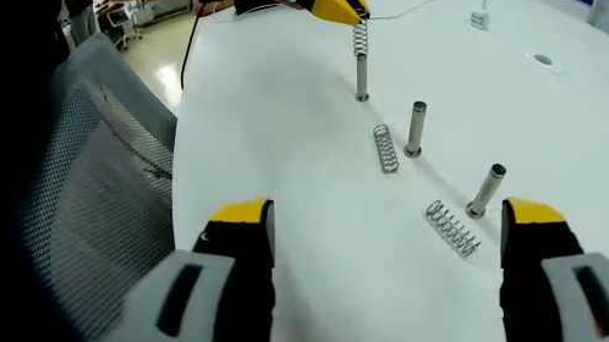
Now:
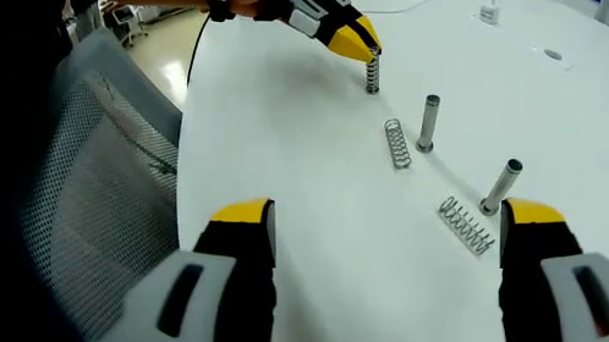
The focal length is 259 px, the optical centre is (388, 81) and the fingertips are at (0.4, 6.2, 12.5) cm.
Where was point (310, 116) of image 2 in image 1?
[301, 119]
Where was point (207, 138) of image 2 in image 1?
[202, 141]
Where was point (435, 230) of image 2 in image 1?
[424, 232]
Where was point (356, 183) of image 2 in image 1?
[347, 186]
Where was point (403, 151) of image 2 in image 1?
[391, 155]
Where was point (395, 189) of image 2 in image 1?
[384, 193]
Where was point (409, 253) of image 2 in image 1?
[397, 254]
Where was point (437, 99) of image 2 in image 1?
[423, 106]
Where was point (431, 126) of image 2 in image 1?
[418, 131]
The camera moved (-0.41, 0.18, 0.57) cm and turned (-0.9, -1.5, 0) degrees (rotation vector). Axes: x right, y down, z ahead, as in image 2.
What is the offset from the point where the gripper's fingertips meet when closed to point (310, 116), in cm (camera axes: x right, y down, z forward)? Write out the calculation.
In image 1: (301, 119)
Lens distortion: small
Without the rotation = (301, 119) rotated by (0.9, 1.5, 0) degrees = (309, 115)
Disparity in x = 309 - 310 = -1 px, too small to triangulate
Depth by eye ≈ 26.7 cm
Right of the camera ≈ -8.4 cm
Down from the camera ≈ 3.7 cm
From the fingertips = (right, down, depth) - fingertips = (-8.4, 3.7, 26.7) - (0.4, 6.2, 12.5) = (-8.8, -2.5, 14.2) cm
Between the fingers? no
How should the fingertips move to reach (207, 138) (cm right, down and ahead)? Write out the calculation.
In image 1: (202, 141)
Lens distortion: too large to triangulate
Depth by eye ≈ 22.4 cm
Right of the camera ≈ -19.5 cm
Down from the camera ≈ 6.1 cm
From the fingertips = (right, down, depth) - fingertips = (-19.5, 6.1, 22.4) - (0.4, 6.2, 12.5) = (-19.9, -0.1, 9.9) cm
Between the fingers? no
